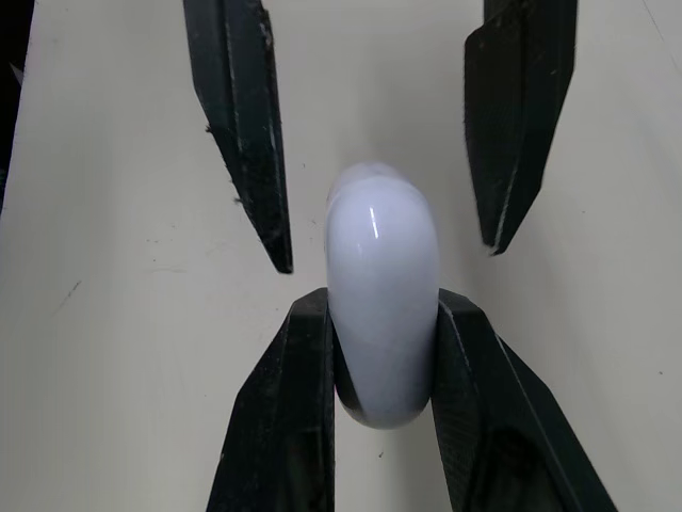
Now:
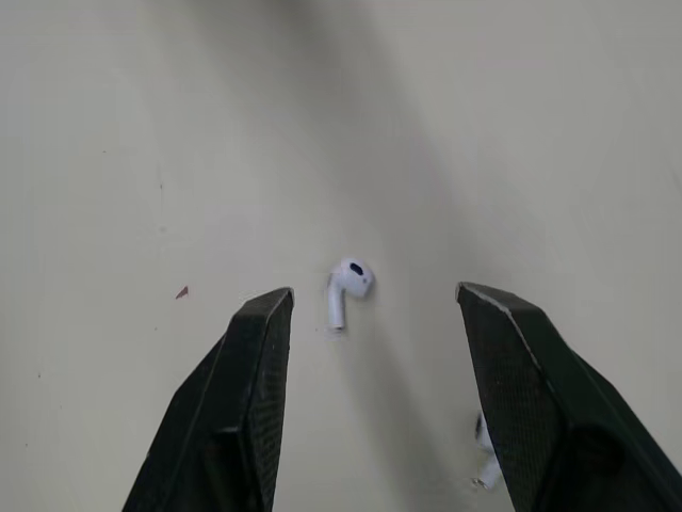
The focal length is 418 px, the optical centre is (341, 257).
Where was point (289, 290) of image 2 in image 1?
on the gripper
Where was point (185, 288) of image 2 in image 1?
out of view
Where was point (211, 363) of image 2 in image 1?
on the gripper
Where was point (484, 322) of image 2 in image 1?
on the gripper
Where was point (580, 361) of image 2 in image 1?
on the gripper
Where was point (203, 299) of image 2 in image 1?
out of view
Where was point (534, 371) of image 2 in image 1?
on the gripper
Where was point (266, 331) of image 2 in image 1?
on the gripper
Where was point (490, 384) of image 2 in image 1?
on the gripper
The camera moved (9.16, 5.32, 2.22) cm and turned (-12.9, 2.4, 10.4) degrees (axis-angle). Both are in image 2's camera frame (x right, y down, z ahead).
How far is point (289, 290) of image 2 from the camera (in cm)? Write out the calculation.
Match in image 1: it moves with the camera, so can't triangulate
Depth by eye ≈ 9.8 cm
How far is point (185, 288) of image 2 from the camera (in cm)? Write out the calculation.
Match in image 1: out of view, so can't triangulate
Depth by eye ≈ 15.9 cm
